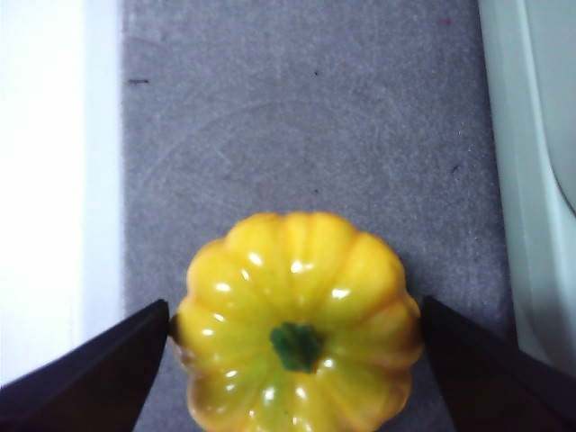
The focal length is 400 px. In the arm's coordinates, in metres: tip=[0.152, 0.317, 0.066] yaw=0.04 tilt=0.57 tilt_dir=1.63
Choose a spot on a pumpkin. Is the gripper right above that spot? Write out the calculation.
Pumpkin: pixel (297, 269)
Where the gripper would land: (298, 312)
Offset right in the image ≈ -0.001 m
Offset up in the image ≈ 0.012 m
Image right, in the arm's axes = (cos(yaw), sin(yaw)) = (cos(0.04), sin(0.04)) = (0.999, 0.040)
Image up, in the arm's axes = (-sin(yaw), cos(yaw)) = (-0.040, 0.999)
Move = offset right × image right + offset up × image up = -0.001 × (0.999, 0.040) + 0.012 × (-0.040, 0.999) = (-0.001, 0.012) m
New position = tip + move = (0.152, 0.317) + (-0.001, 0.012) = (0.151, 0.329) m
Length of the move = √((-0.001)² + 0.012²) = 0.012 m
Lined up (within 0.02 m)? 0.012 < 0.02, so yes
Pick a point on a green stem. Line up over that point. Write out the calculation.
Green stem: pixel (297, 347)
Where the gripper would land: (298, 312)
Offset right in the image ≈ 0.000 m
Offset up in the image ≈ -0.007 m
Image right, in the arm's axes = (cos(yaw), sin(yaw)) = (cos(0.04), sin(0.04)) = (0.999, 0.040)
Image up, in the arm's axes = (-sin(yaw), cos(yaw)) = (-0.040, 0.999)
Move = offset right × image right + offset up × image up = 0.000 × (0.999, 0.040) + (-0.007) × (-0.040, 0.999) = (0.000, -0.007) m
New position = tip + move = (0.152, 0.317) + (0.000, -0.007) = (0.152, 0.310) m
Length of the move = √(0.000² + (-0.007)²) = 0.007 m
Lined up to begin with (within 0.02 m)? 0.007 < 0.02, so yes
